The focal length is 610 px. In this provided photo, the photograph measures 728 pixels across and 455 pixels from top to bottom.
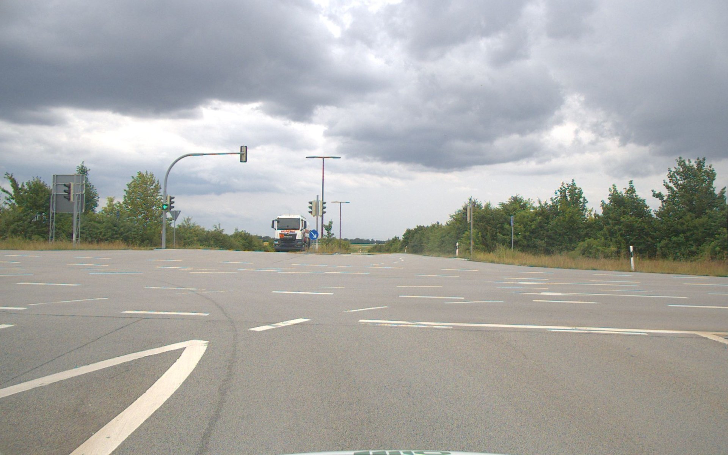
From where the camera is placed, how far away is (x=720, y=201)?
37750 millimetres

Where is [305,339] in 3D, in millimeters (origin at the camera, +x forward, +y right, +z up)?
(8255, -864, -1486)

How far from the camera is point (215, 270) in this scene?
1991 cm

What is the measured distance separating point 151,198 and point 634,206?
112ft

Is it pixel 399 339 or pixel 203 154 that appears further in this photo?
pixel 203 154

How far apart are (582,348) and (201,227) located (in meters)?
50.4

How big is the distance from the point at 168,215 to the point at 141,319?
4060 centimetres

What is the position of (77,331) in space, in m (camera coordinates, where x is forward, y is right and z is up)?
(8.51, -4.06, -1.42)

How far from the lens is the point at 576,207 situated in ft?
139

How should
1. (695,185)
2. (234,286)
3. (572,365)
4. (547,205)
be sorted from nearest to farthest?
(572,365), (234,286), (695,185), (547,205)

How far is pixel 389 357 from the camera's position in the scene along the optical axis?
292 inches

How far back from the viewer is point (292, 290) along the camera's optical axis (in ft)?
47.5

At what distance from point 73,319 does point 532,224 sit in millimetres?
37568

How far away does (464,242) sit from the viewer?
149 feet

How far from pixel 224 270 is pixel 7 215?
2714 centimetres

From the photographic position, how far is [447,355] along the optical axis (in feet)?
24.8

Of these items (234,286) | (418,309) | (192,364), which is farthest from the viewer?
(234,286)

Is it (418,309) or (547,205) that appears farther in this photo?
(547,205)

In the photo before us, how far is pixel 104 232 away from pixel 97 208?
2305mm

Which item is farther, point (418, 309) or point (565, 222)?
point (565, 222)

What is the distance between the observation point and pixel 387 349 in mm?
7810

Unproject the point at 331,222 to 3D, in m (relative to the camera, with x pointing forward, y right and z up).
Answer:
(44.30, -2.76, 0.08)

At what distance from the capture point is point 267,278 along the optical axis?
1757cm
